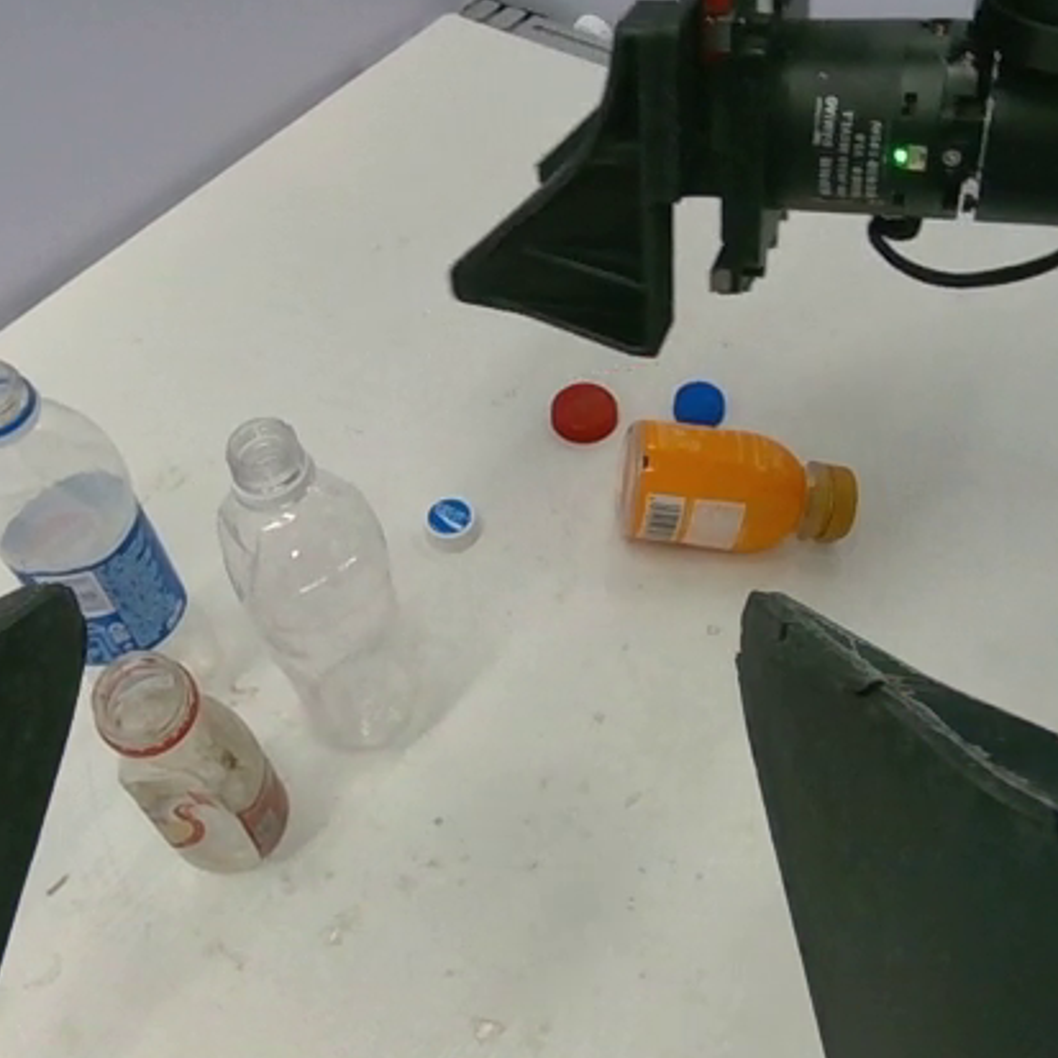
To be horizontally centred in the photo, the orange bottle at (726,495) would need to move left.
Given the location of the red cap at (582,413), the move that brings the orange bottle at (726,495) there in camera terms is 6.0cm left, 4.8cm up and 10.4cm forward.
